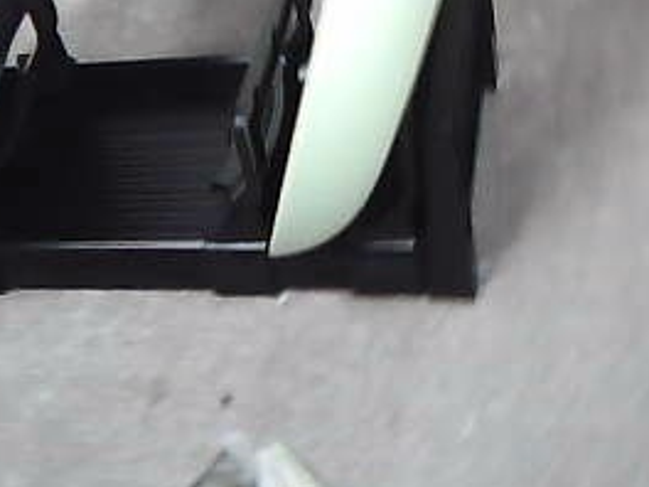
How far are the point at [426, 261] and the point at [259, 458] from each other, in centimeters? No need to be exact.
24 centimeters.
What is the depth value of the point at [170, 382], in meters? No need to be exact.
0.37 meters.
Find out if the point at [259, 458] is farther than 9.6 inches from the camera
No.
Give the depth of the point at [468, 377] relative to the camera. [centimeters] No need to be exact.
35 centimeters.
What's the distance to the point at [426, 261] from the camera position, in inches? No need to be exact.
14 inches.
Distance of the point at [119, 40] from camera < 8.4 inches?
No.
